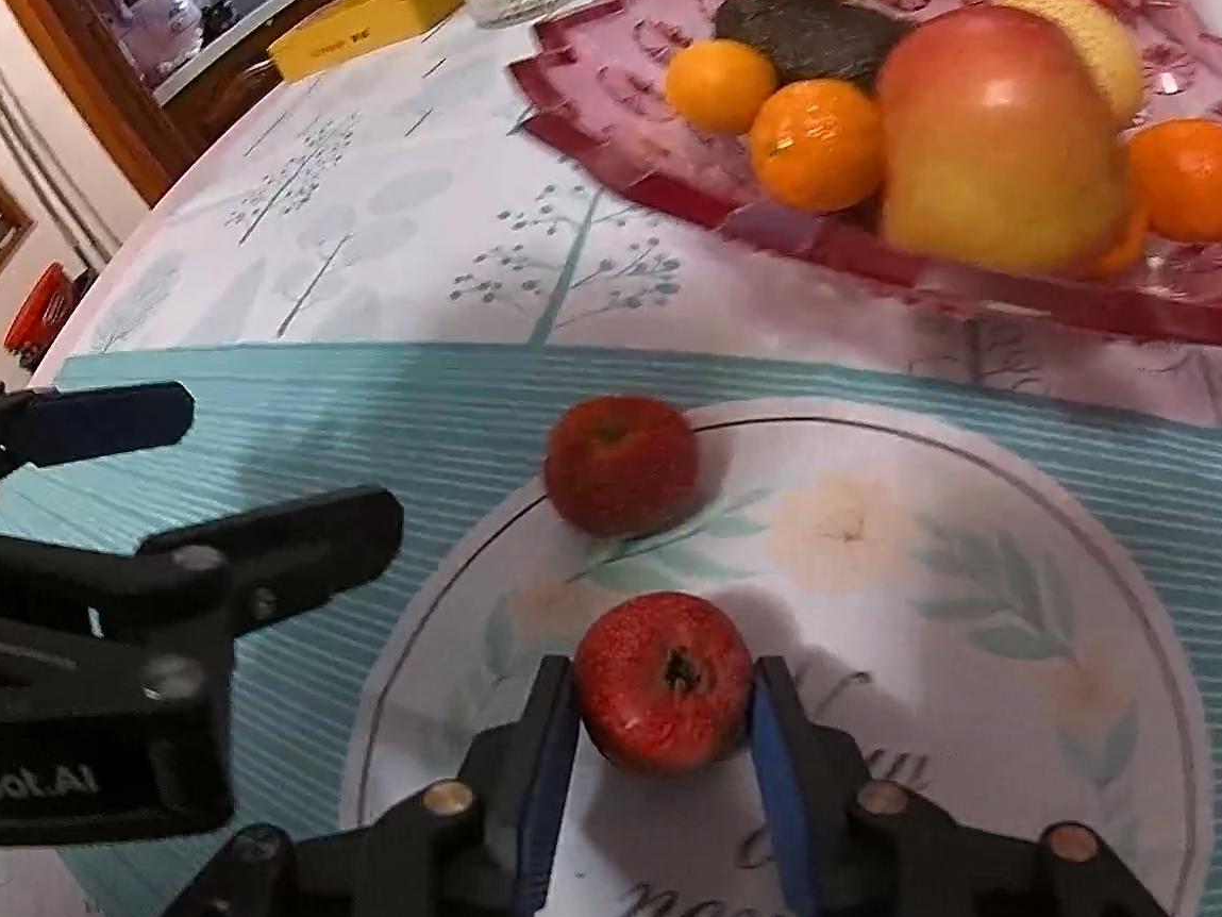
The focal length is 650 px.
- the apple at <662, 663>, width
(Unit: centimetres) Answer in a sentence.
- The real-world width of the apple at <662, 663> is close to 3.0 centimetres.
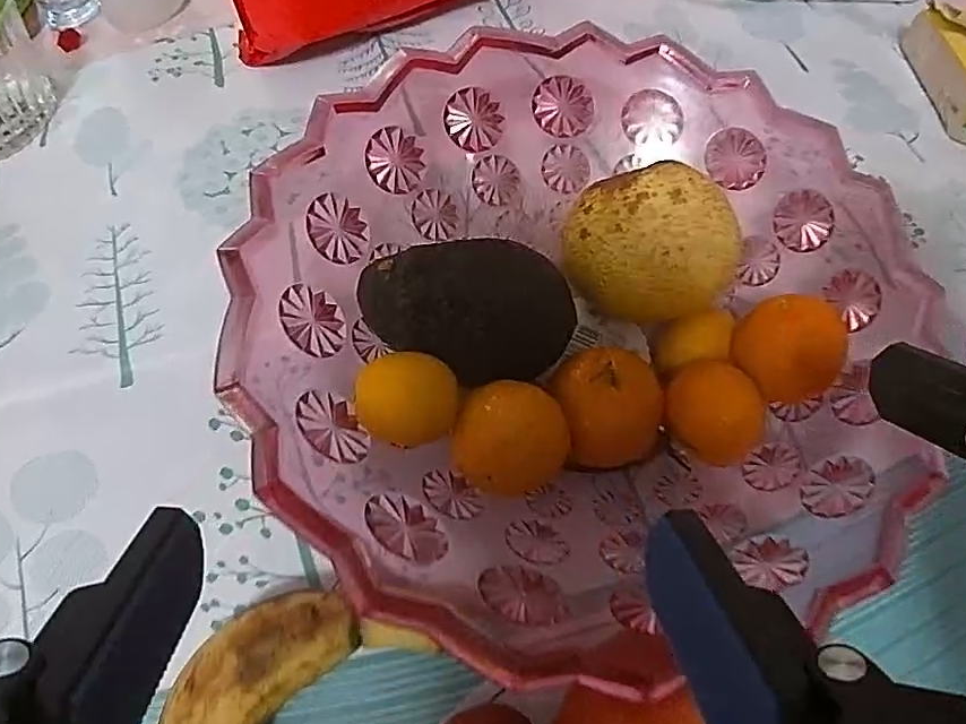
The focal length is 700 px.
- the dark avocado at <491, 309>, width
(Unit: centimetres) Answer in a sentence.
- The real-world width of the dark avocado at <491, 309> is close to 5.1 centimetres.
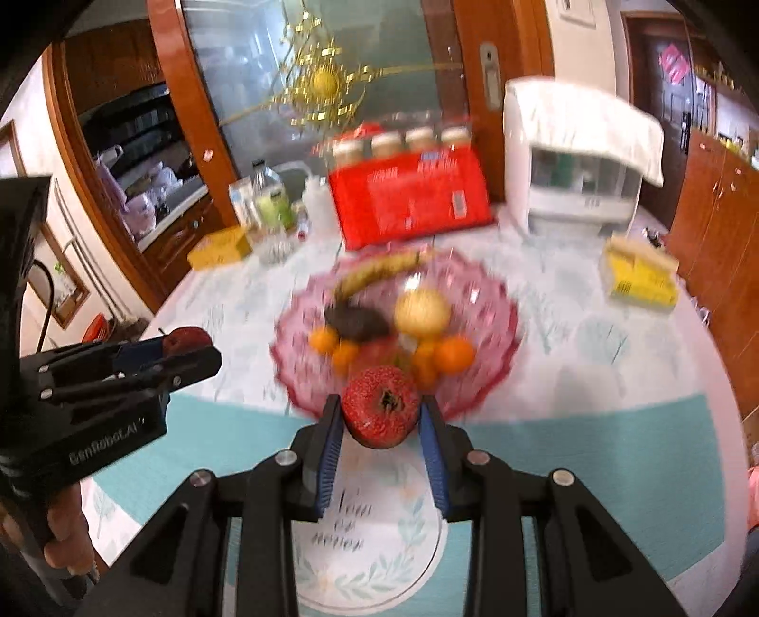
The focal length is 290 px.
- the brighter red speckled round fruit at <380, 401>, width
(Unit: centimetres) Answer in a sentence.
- The real-world width of the brighter red speckled round fruit at <380, 401> is close to 3.0 centimetres.
